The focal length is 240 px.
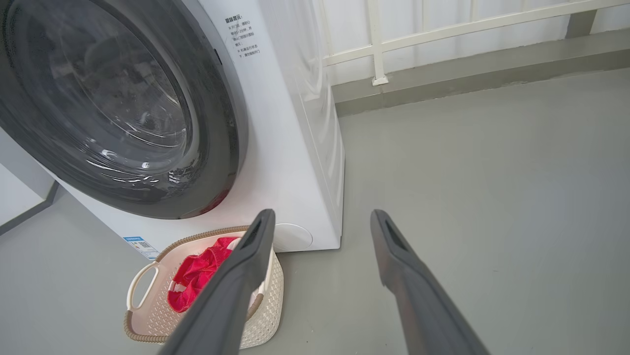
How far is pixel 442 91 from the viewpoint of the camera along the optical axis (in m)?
0.997

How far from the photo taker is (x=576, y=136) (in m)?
0.638

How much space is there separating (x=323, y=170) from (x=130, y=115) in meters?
0.378

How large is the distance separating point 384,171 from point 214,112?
56.2 cm

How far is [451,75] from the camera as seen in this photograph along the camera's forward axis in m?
0.996

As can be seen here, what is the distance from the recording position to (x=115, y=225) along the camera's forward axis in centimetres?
61.1

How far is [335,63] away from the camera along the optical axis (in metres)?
1.090

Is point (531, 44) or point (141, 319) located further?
point (531, 44)

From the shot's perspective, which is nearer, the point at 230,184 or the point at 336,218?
the point at 230,184

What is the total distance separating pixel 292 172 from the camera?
0.429m

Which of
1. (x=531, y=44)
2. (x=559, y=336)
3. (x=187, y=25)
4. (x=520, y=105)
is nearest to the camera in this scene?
(x=187, y=25)

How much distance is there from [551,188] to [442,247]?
30.4cm

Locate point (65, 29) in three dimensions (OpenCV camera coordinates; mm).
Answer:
(-360, -211, 327)

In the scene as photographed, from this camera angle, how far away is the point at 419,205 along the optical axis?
62.3cm

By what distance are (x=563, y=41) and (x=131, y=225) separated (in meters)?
1.691

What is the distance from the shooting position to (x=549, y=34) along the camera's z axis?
100.0 cm

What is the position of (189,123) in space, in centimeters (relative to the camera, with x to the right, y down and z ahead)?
(-19.0, -7.9, 36.5)

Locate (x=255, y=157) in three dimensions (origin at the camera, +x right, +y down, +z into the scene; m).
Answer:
(-0.102, -0.031, 0.418)

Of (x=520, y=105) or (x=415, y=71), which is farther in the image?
(x=415, y=71)

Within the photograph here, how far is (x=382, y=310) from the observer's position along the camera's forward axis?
454mm

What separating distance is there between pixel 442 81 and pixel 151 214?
1.089 metres

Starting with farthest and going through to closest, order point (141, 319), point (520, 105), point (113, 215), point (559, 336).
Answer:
1. point (520, 105)
2. point (113, 215)
3. point (141, 319)
4. point (559, 336)

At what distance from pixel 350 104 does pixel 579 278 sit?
0.902 m
